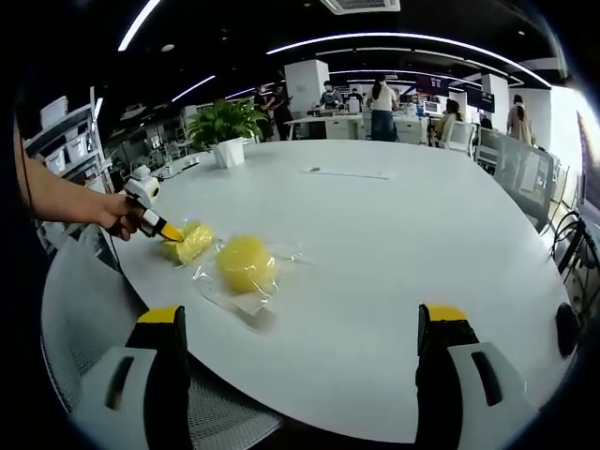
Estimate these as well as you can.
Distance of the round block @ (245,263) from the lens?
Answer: approx. 24.0 cm
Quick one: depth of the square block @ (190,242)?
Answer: approx. 32.0 cm
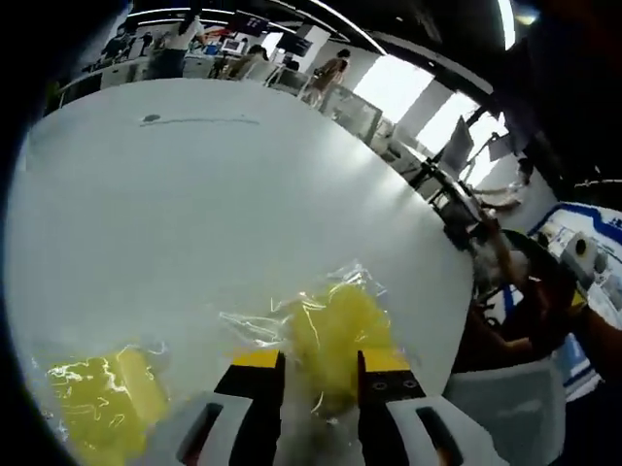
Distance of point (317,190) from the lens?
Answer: approx. 28.4 cm
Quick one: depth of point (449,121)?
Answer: approx. 274.5 cm
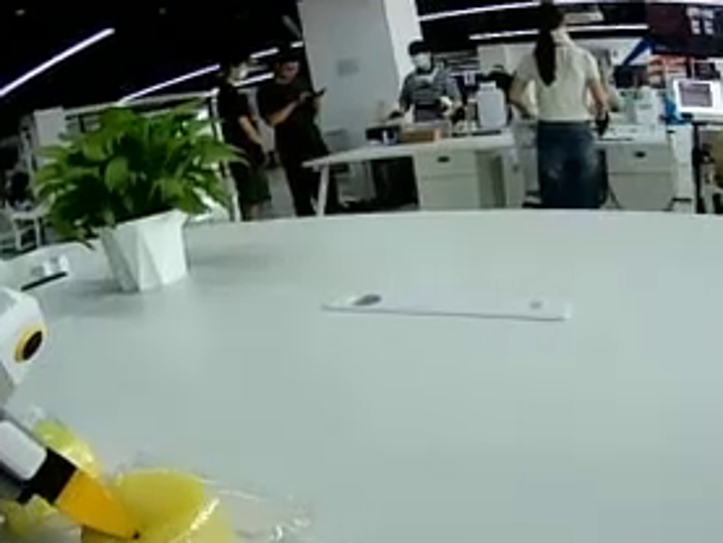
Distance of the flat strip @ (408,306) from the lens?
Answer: approx. 67.8 cm
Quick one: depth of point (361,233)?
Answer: approx. 111.7 cm
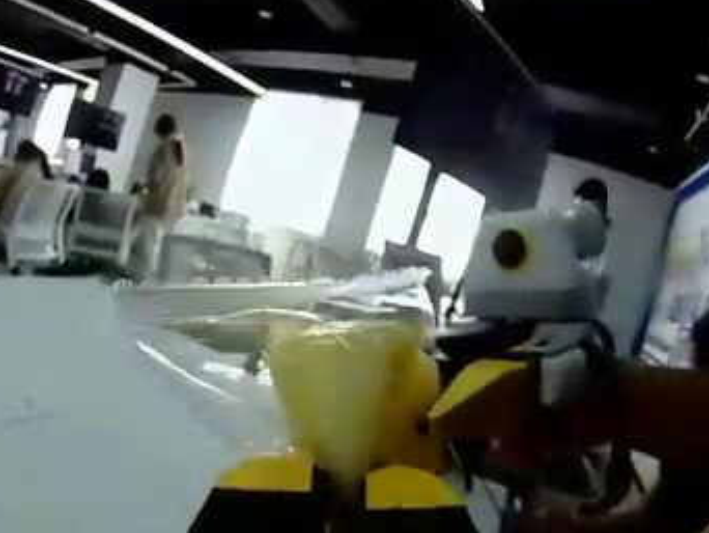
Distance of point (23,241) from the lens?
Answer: approx. 196.8 cm
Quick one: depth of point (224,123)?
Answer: approx. 513.1 cm
